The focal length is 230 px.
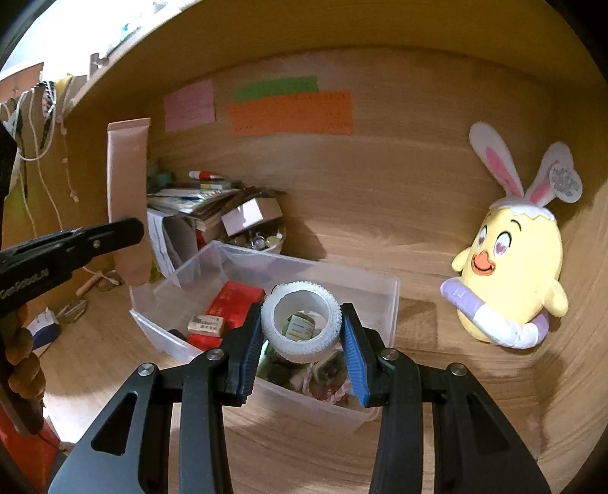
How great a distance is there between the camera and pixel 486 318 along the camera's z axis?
0.171m

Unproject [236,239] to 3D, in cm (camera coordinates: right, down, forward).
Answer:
(-9.7, -1.9, 34.9)

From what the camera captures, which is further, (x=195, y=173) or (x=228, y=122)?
(x=195, y=173)

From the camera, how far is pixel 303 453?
0.151 metres

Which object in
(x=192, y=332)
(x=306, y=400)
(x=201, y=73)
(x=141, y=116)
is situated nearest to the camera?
(x=306, y=400)

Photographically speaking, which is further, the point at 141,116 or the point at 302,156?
the point at 141,116

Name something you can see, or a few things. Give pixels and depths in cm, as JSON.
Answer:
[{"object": "white textured tape roll", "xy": [300, 321], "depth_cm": 22.5}, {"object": "red box", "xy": [234, 304], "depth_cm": 28.0}]

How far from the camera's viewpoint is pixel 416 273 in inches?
14.10

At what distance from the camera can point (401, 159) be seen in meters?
0.284

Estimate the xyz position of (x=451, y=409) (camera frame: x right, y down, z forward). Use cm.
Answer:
(4.6, 4.7, 4.8)

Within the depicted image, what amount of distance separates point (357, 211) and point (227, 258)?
20.6 centimetres

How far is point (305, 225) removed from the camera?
396 mm

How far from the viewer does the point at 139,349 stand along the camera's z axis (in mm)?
244

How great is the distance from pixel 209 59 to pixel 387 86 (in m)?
0.254

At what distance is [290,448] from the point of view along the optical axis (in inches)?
6.13

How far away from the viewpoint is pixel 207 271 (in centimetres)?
31.4

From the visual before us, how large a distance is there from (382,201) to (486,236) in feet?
0.533

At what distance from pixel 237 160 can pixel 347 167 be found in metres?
0.191
